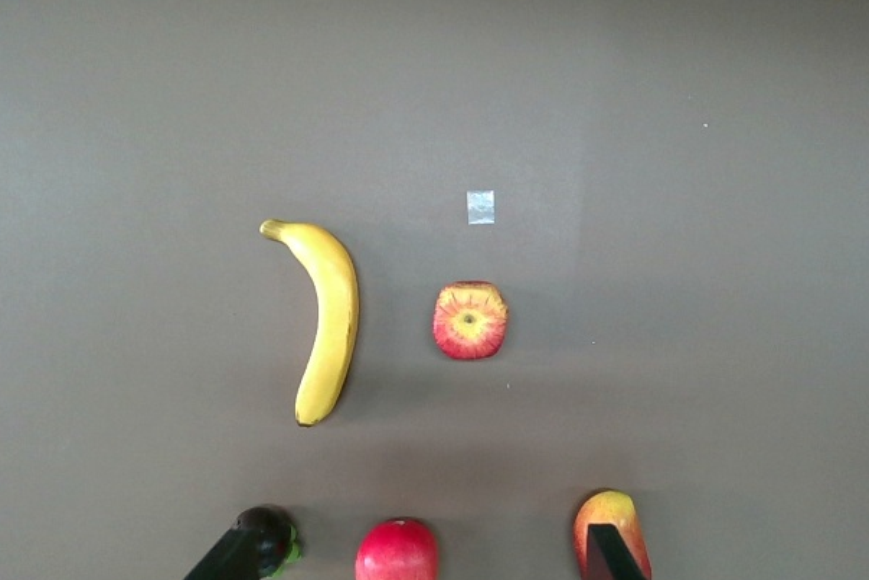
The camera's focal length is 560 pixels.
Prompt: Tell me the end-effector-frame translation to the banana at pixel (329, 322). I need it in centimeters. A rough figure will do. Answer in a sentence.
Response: Relative to the jaws and in their own frame, the banana at pixel (329, 322) is 11 cm left, 4 cm up and 33 cm forward.

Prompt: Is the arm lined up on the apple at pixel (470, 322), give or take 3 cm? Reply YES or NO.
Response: NO

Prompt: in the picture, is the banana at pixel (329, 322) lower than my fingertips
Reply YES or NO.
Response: NO.

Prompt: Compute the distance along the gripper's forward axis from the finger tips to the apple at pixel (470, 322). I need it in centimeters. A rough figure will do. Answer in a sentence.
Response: Along the tool axis, the apple at pixel (470, 322) sits beyond the tool tip by 30 cm.

